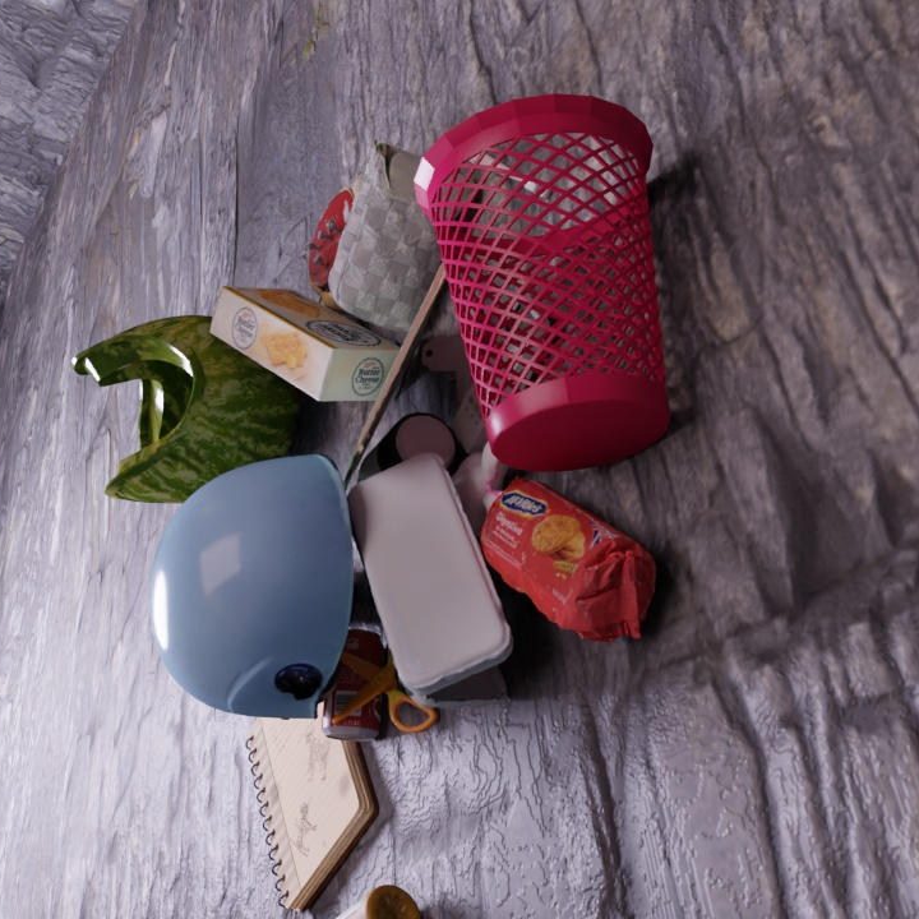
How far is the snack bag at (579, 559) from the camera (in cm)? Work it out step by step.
Edges: (486, 513), (647, 614)
True size across the line of sight: about 13.8 cm
Size in pixels = sqrt((647 - 486)^2 + (614 - 513)^2) = 190 px
Focal length: about 1170 px
Depth = focal length * true size / size in pixels = 1170 * 13.8 / 190 = 85.0 cm
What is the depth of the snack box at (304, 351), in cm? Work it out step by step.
Edges: (216, 300), (383, 384)
True size across the line of sight: about 19.7 cm
Size in pixels = sqrt((383 - 216)^2 + (384 - 300)^2) = 187 px
Depth = focal length * true size / size in pixels = 1170 * 19.7 / 187 = 123.3 cm
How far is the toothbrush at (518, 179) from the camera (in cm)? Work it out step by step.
Edges: (477, 156), (551, 198)
True size across the line of sight: about 8.2 cm
Size in pixels = sqrt((551 - 477)^2 + (198 - 156)^2) = 85 px
Depth = focal length * true size / size in pixels = 1170 * 8.2 / 85 = 112.9 cm
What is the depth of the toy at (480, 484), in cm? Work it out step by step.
Edges: (489, 444), (476, 536)
True size across the line of sight: about 7.9 cm
Size in pixels = sqrt((489 - 476)^2 + (536 - 444)^2) = 93 px
Depth = focal length * true size / size in pixels = 1170 * 7.9 / 93 = 99.4 cm
